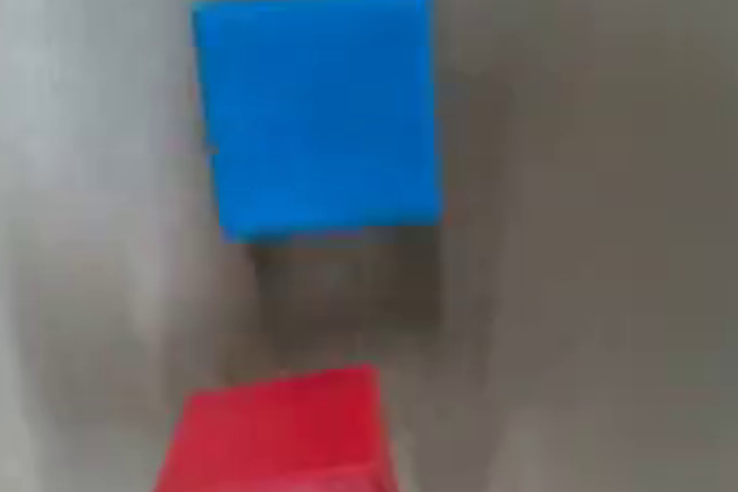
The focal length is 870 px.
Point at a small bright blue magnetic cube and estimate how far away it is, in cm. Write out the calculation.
Location: (320, 101)
Edges: (207, 121), (432, 105)
Span in the image = sqrt((432 - 207)^2 + (121 - 105)^2) = 226 px
True span ≈ 3.3 cm
Depth = focal length * true span / span in the image = 870 * 3.3 / 226 = 12.7 cm
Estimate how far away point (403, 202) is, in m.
0.132
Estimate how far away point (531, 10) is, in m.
0.158
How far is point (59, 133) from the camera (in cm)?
15.8
